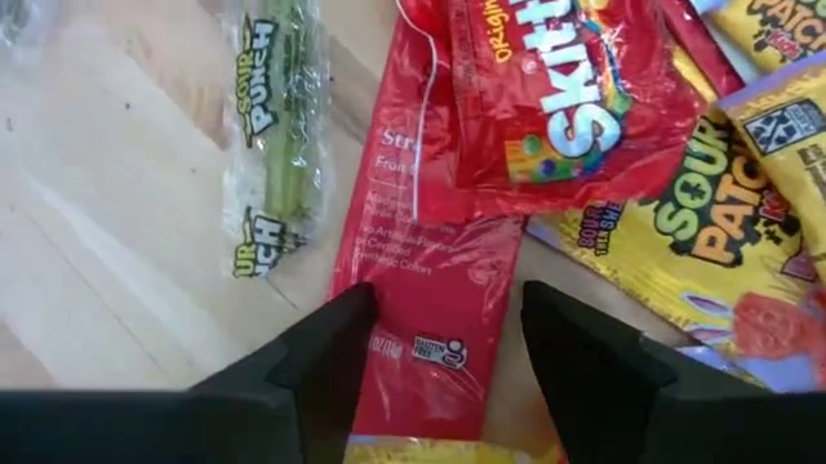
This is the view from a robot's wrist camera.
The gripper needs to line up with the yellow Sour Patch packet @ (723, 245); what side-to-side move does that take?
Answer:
Right: 58 mm
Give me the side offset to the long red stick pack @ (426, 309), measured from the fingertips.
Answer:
Left: 7 mm
